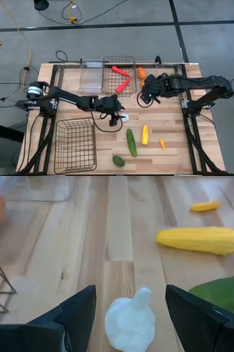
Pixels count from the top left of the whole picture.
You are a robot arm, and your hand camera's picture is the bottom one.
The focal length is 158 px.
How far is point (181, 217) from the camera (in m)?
0.307
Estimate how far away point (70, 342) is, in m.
0.065
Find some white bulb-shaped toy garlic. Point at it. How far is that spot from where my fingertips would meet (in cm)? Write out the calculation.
Where the fingertips would meet: pixel (131, 293), depth ≈ 11.0 cm
White bulb-shaped toy garlic: pixel (130, 322), depth ≈ 15.2 cm
Ahead = object depth - fingertip depth = 15.2 - 11.0 = 4.2 cm
Right of the fingertips ≈ 0.4 cm
Down from the fingertips ≈ 3.5 cm
Straight-line distance = √(ahead² + right² + down²) = √(4.2² + 0.4² + 3.5²) = 5.5 cm
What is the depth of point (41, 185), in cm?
35.9
